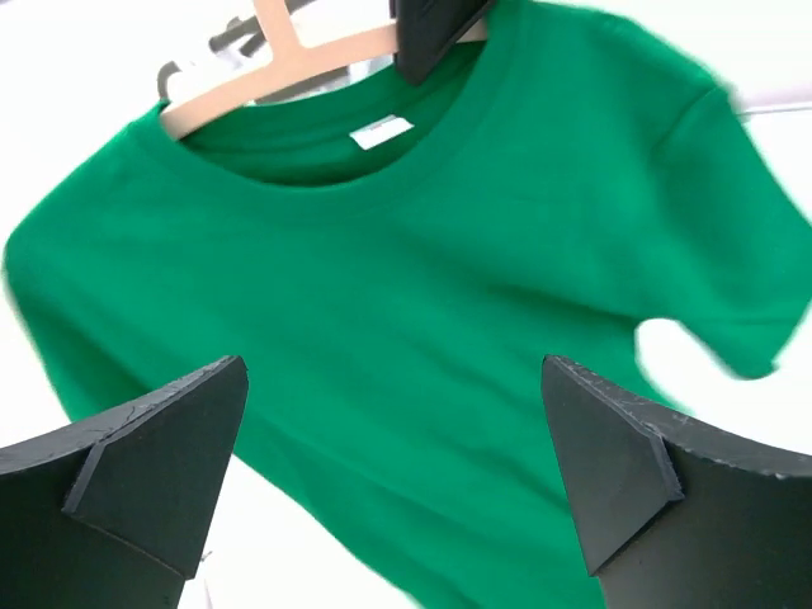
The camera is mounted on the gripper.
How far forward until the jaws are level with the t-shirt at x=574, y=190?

0.168 m.

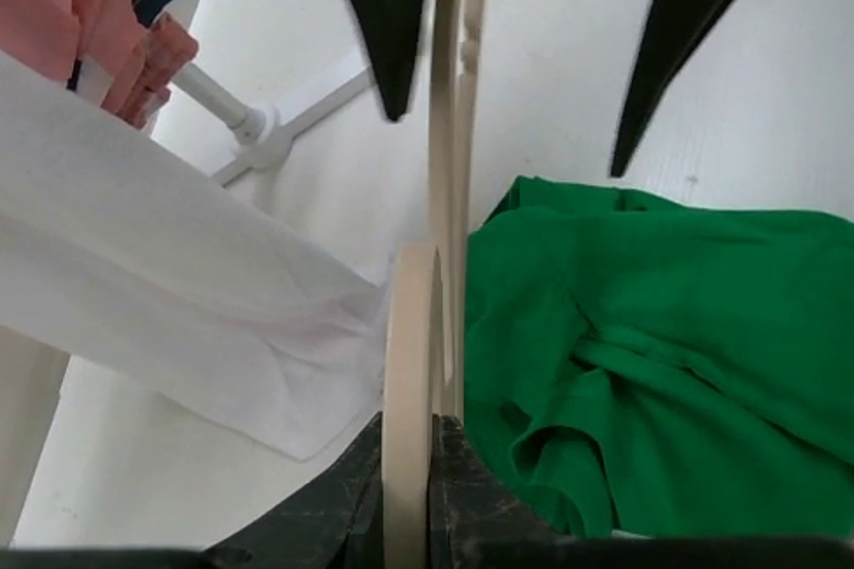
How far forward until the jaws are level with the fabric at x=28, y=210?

0.208 m.

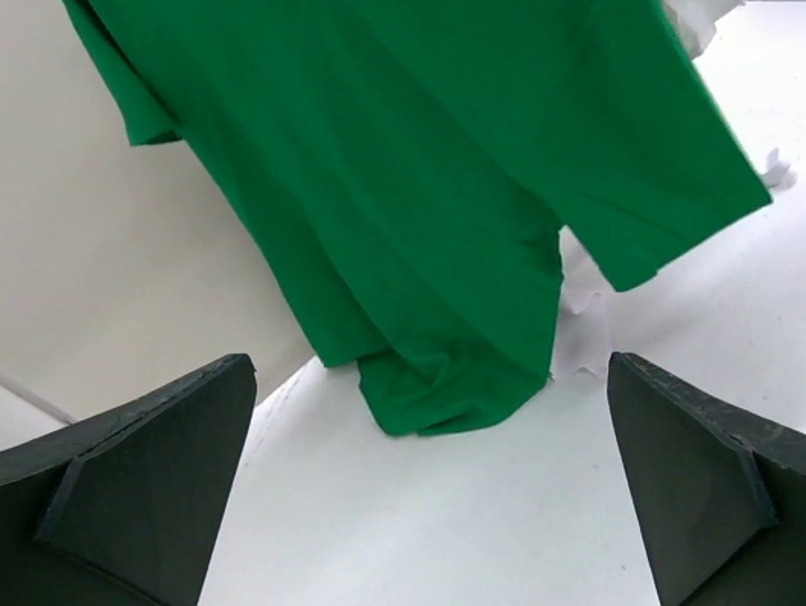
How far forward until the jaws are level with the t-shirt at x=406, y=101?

0.318 m.

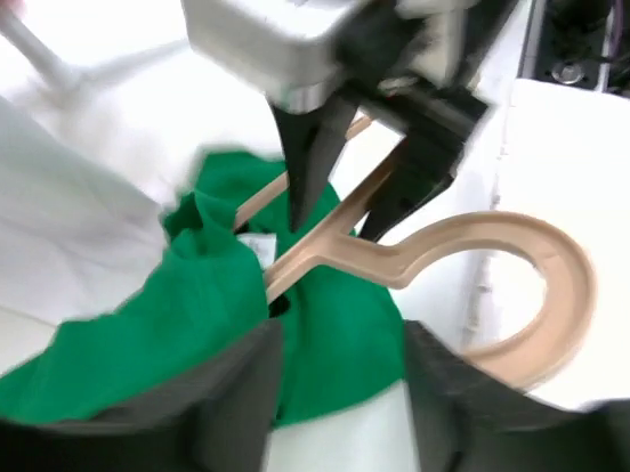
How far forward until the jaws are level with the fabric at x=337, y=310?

0.148 m.

